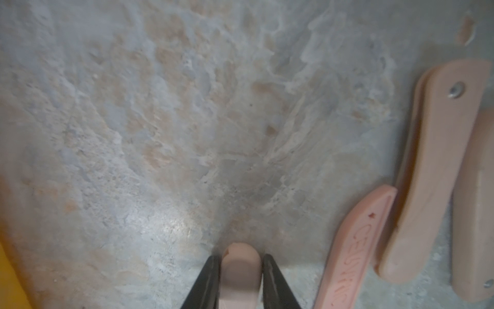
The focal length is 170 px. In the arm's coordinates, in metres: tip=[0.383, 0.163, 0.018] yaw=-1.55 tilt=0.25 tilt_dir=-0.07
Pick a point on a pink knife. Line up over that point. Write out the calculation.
Pink knife: pixel (239, 278)
Spot straight below the gripper: (241, 260)
Gap right in the picture ≈ -0.001 m
Gap up in the picture ≈ -0.003 m
Picture right, in the arm's axes = (cos(yaw), sin(yaw)) = (cos(-1.55), sin(-1.55)) = (0.021, -1.000)
Picture up, in the arm's axes = (-sin(yaw), cos(yaw)) = (1.000, 0.021)
Move = gap right × picture right + gap up × picture up = -0.001 × (0.021, -1.000) + (-0.003) × (1.000, 0.021) = (-0.003, 0.001) m
Goal = tip + move = (0.383, 0.163) + (-0.003, 0.001) = (0.380, 0.164) m
Length of the move = √((-0.003)² + 0.001²) = 0.003 m
Already lined up (within 0.02 m)? 0.003 < 0.02, so yes
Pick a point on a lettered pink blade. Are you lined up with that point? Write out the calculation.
Lettered pink blade: pixel (353, 254)
Spot straight below the gripper: (241, 260)
Gap right in the picture ≈ 0.060 m
Gap up in the picture ≈ 0.005 m
Picture right, in the arm's axes = (cos(yaw), sin(yaw)) = (cos(-1.55), sin(-1.55)) = (0.021, -1.000)
Picture up, in the arm's axes = (-sin(yaw), cos(yaw)) = (1.000, 0.021)
Move = gap right × picture right + gap up × picture up = 0.060 × (0.021, -1.000) + 0.005 × (1.000, 0.021) = (0.006, -0.060) m
Goal = tip + move = (0.383, 0.163) + (0.006, -0.060) = (0.389, 0.103) m
Length of the move = √(0.006² + (-0.060)²) = 0.060 m
Lined up (within 0.02 m)? 0.060 ≥ 0.02, so no
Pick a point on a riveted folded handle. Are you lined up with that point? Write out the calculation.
Riveted folded handle: pixel (438, 165)
Spot straight below the gripper: (241, 260)
Gap right in the picture ≈ 0.086 m
Gap up in the picture ≈ 0.052 m
Picture right, in the arm's axes = (cos(yaw), sin(yaw)) = (cos(-1.55), sin(-1.55)) = (0.021, -1.000)
Picture up, in the arm's axes = (-sin(yaw), cos(yaw)) = (1.000, 0.021)
Move = gap right × picture right + gap up × picture up = 0.086 × (0.021, -1.000) + 0.052 × (1.000, 0.021) = (0.054, -0.085) m
Goal = tip + move = (0.383, 0.163) + (0.054, -0.085) = (0.437, 0.078) m
Length of the move = √(0.054² + (-0.085)²) = 0.101 m
Lined up (within 0.02 m)? 0.101 ≥ 0.02, so no
